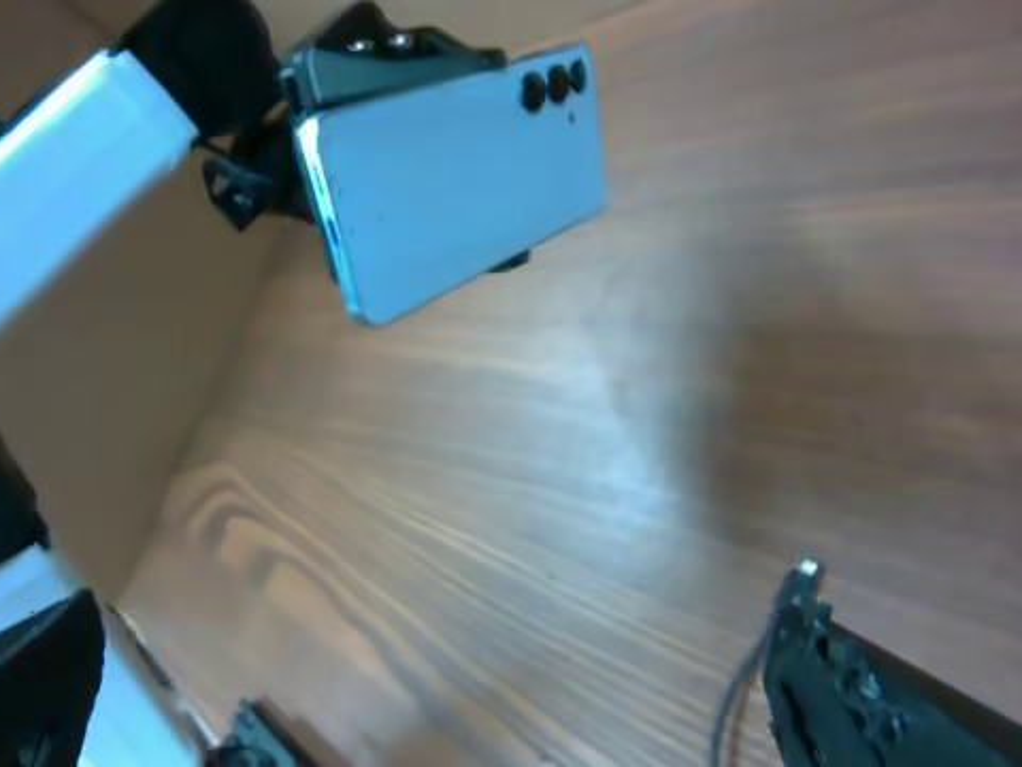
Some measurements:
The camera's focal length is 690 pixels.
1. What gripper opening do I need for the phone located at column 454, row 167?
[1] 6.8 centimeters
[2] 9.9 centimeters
1
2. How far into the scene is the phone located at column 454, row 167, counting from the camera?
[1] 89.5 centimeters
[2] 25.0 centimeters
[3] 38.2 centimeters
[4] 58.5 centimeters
2
